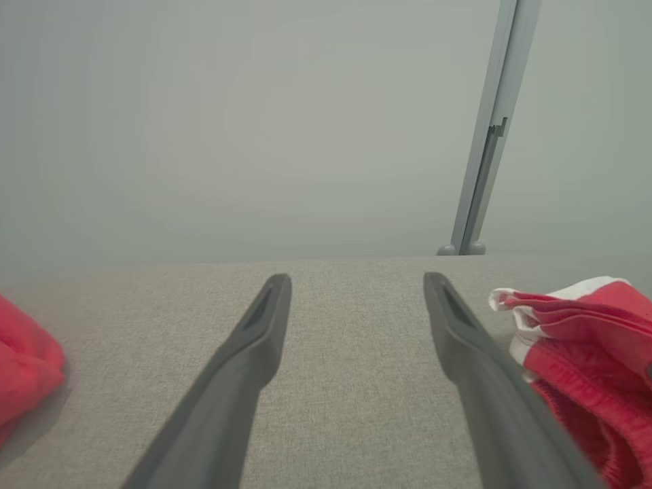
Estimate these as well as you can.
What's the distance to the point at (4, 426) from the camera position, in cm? The depth is 19.5 cm.
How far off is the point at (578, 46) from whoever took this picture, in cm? The depth is 54.8 cm.
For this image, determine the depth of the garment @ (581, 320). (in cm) 16.0 cm or so.
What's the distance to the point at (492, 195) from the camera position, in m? The depth is 0.678 m.
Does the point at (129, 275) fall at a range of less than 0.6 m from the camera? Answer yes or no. Yes
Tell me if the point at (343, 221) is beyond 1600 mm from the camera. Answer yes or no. No
